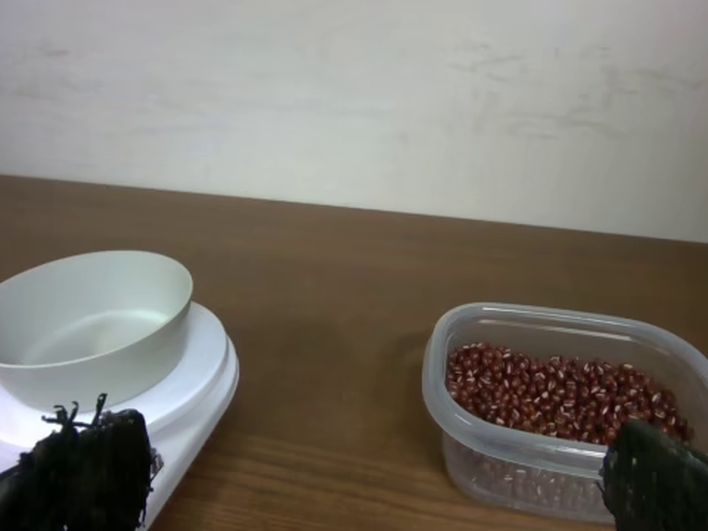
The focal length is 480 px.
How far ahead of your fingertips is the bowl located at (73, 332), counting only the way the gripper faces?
19.9 centimetres more.

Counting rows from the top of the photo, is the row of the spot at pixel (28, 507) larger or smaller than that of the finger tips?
The row number is larger for the spot at pixel (28, 507).

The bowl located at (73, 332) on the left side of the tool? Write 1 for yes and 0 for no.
1

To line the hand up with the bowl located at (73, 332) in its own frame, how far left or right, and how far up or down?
It's 21.2 centimetres left and 10.3 centimetres down in the gripper's frame.

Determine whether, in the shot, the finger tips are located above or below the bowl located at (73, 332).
The finger tips appear below the bowl located at (73, 332) in the shot.

